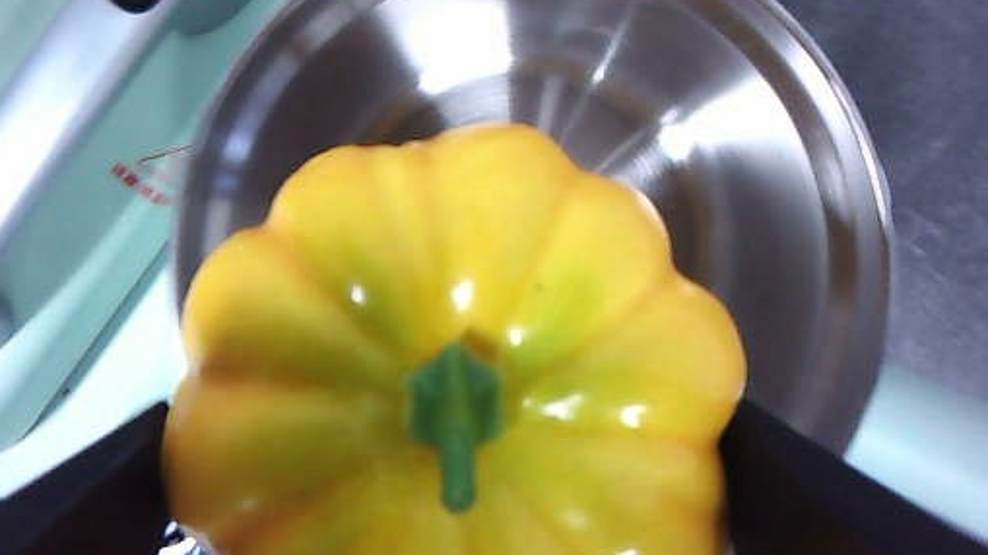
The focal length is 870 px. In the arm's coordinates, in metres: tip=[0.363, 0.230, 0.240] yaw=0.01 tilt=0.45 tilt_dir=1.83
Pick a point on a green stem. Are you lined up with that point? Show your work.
Green stem: pixel (453, 391)
Going straight down, the gripper lands at: (451, 428)
Offset right in the picture ≈ 0.002 m
Offset up in the picture ≈ 0.008 m
Picture right, in the arm's axes = (cos(yaw), sin(yaw)) = (cos(0.01), sin(0.01)) = (1.000, 0.010)
Picture up, in the arm's axes = (-sin(yaw), cos(yaw)) = (-0.010, 1.000)
Move = offset right * picture right + offset up * picture up = 0.002 * (1.000, 0.010) + 0.008 * (-0.010, 1.000) = (0.002, 0.008) m
New position = tip + move = (0.363, 0.230) + (0.002, 0.008) = (0.365, 0.238) m
Length of the move = sqrt(0.002^2 + 0.008^2) = 0.008 m
Lined up (within 0.02 m)? 0.008 < 0.02, so yes
